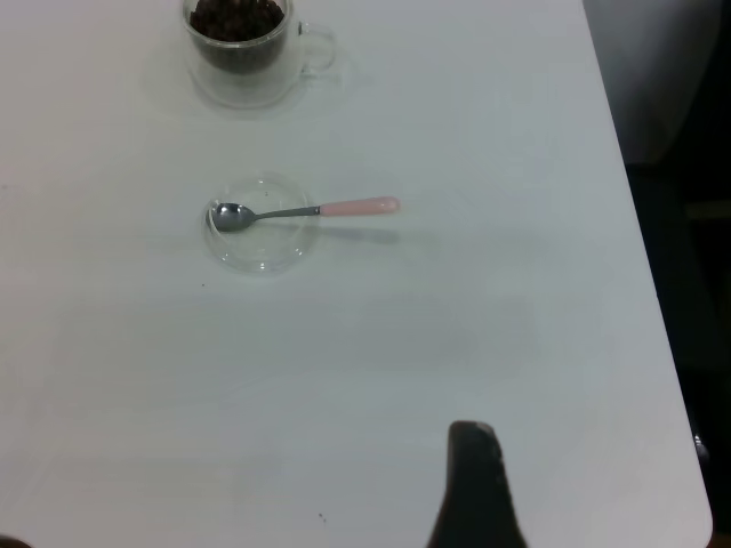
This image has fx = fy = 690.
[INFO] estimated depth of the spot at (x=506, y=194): 554 mm
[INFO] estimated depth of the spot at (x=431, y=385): 477 mm
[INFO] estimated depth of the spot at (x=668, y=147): 891 mm
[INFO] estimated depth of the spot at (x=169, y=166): 553 mm
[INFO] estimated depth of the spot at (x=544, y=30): 641 mm
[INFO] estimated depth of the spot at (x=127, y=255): 514 mm
